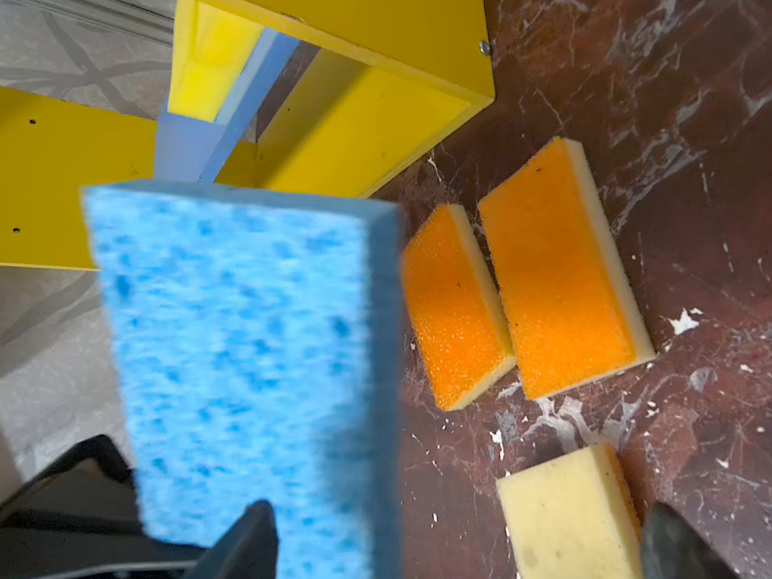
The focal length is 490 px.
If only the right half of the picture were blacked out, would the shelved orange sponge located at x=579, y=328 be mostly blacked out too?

Yes.

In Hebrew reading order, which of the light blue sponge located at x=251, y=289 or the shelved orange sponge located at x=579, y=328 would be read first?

The shelved orange sponge.

